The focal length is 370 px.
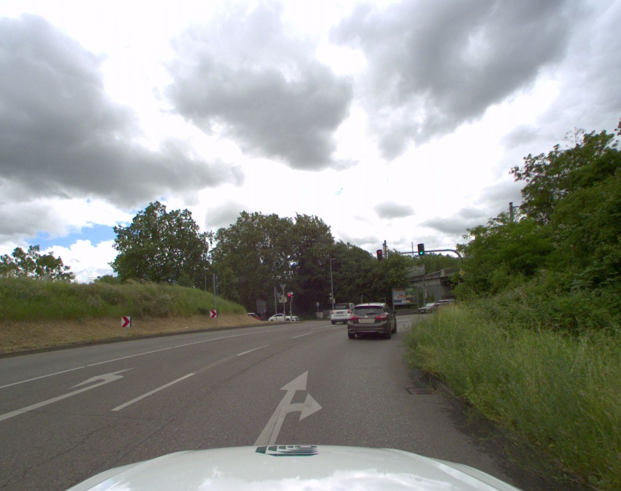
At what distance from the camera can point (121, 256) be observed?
48.1m

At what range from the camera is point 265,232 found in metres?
69.2

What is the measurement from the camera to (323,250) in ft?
240

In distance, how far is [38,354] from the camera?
1122cm

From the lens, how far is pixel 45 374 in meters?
7.62

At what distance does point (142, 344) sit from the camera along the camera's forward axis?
14.5m

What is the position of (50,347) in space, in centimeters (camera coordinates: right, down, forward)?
(-899, 342, 1185)

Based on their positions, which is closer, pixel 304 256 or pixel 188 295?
pixel 188 295

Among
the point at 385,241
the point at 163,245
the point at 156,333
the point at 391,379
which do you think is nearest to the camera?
the point at 391,379

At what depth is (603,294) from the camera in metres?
9.45

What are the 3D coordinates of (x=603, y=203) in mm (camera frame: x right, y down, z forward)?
(7693, -1024, 10884)

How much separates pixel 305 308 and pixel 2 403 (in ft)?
223

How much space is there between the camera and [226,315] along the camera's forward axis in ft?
102

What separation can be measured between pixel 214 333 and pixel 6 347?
9.83 meters

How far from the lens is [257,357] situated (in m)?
10.5

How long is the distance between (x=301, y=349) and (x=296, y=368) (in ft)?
12.4

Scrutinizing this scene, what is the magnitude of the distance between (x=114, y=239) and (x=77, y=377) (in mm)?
47172

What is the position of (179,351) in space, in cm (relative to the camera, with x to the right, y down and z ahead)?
(-440, 345, 1178)

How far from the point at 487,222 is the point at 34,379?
2733cm

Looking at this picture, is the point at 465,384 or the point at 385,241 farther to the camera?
the point at 385,241

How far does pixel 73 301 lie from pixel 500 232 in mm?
27244

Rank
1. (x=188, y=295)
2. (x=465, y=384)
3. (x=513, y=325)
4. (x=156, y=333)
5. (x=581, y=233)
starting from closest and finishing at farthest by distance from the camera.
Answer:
(x=465, y=384), (x=513, y=325), (x=581, y=233), (x=156, y=333), (x=188, y=295)

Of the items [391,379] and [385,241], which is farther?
[385,241]
